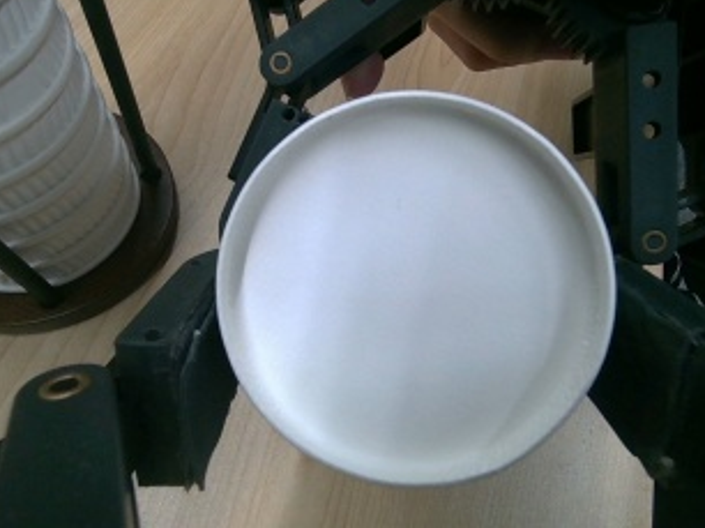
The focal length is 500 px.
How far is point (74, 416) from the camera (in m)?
0.060
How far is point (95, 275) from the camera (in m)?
0.192
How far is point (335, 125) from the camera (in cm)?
7.2
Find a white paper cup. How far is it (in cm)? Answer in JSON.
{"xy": [415, 270], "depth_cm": 7.5}
